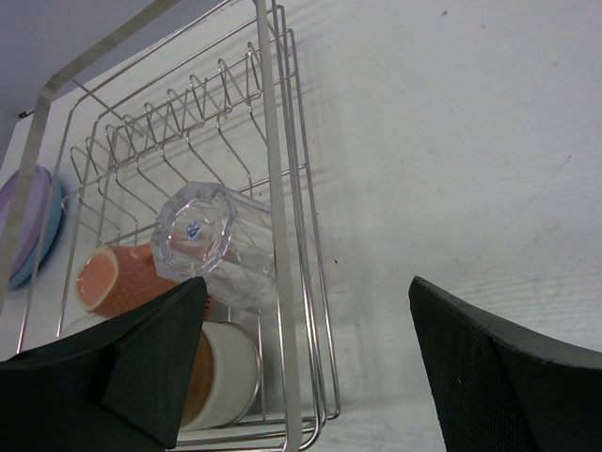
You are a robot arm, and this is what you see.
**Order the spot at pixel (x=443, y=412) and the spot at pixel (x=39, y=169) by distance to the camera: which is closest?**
The spot at pixel (x=443, y=412).

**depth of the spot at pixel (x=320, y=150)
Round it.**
34 cm.

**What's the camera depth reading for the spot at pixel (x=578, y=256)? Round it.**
22 cm.

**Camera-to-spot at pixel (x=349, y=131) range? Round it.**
33 cm.

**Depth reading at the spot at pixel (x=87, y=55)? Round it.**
40 cm.

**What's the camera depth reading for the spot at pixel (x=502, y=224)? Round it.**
25 cm.

